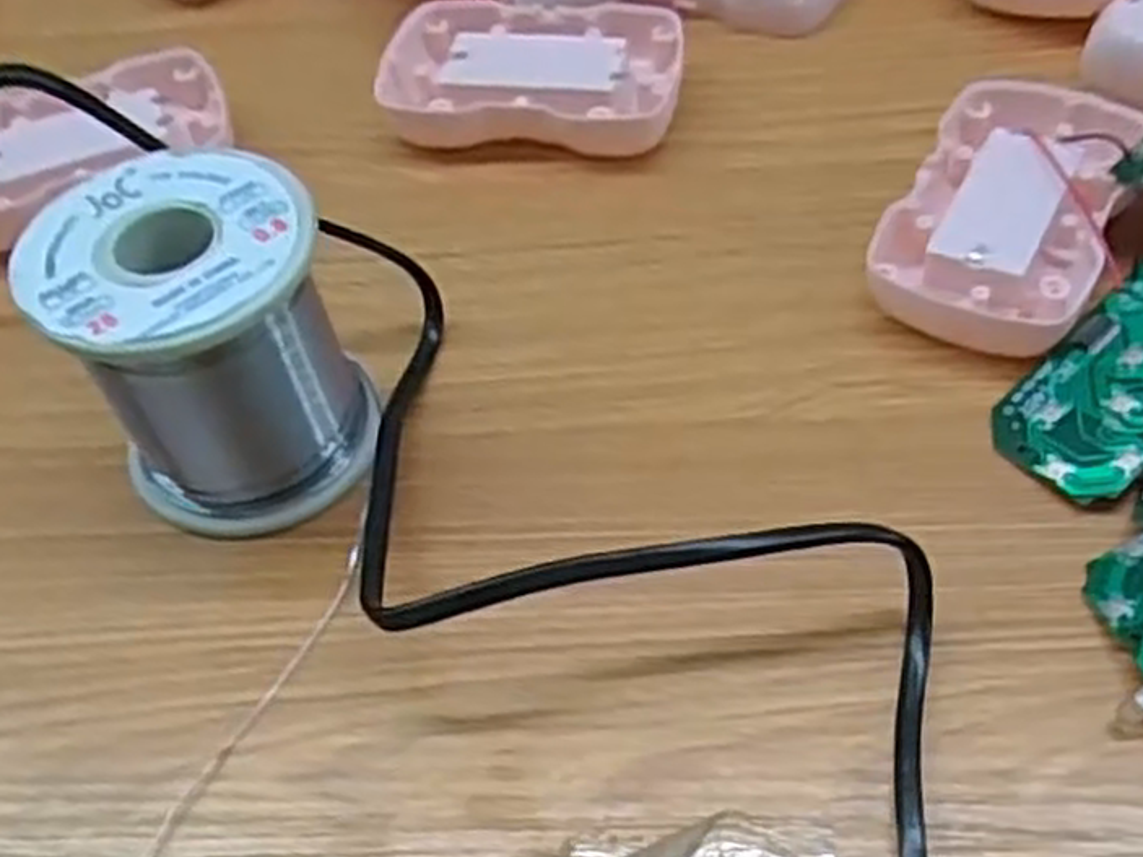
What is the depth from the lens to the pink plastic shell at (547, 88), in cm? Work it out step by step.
Edge pixels: (374, 76), (681, 86)
Actual size parallel to the image plane ≈ 9.3 cm
Apparent size = √((681 - 374)² + (86 - 76)²) = 307 px
Focal length ≈ 1220 px
Depth = focal length · actual size / apparent size = 1220 · 9.3 / 307 = 37.0 cm
